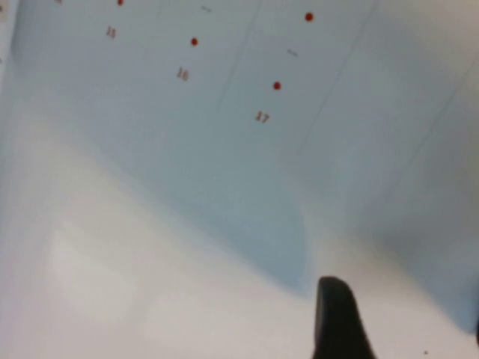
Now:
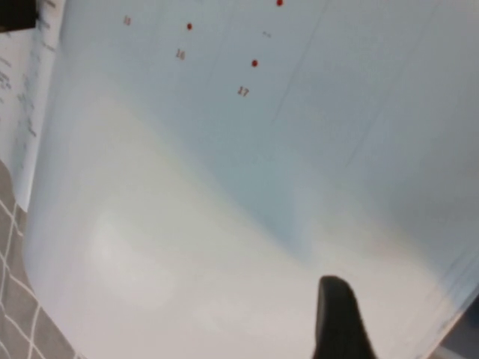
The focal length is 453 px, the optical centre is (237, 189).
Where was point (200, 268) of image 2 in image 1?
[206, 313]
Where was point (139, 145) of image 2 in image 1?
[124, 172]
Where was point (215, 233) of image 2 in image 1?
[224, 273]
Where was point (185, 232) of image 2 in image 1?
[186, 272]
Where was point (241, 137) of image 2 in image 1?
[257, 163]
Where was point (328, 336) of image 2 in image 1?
on the gripper
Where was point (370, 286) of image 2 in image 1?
[416, 330]
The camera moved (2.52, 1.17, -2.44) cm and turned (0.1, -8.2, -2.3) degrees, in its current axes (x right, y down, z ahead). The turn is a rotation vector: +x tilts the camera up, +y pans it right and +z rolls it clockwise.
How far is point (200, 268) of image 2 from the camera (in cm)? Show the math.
In image 1: (206, 313)
Lens distortion: small
With the camera's turn undone = (206, 313) rotated by (-0.1, 8.2, 2.3) degrees = (266, 314)
Disparity in x = 266 - 200 = 66 px
Pixels from centre = 266 - 237 = 29 px
Depth = (focal length * move right - pixels from centre * move ahead) / disparity = (453 * 2.52 - 29 * (-2.44)) / 66 = (1141.56 - (-70.76)) / 66 = 1212.32 / 66 = 18.4 cm
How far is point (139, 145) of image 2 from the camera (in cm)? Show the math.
In image 1: (124, 172)
Lens distortion: small
With the camera's turn undone = (124, 172) rotated by (-0.1, 8.2, 2.3) degrees = (192, 170)
Disparity in x = 192 - 139 = 53 px
Pixels from centre = 192 - 237 = -45 px
Depth = (focal length * move right - pixels from centre * move ahead) / disparity = (453 * 2.52 - (-45) * (-2.44)) / 53 = (1141.56 - 109.8) / 53 = 1031.76 / 53 = 19.5 cm
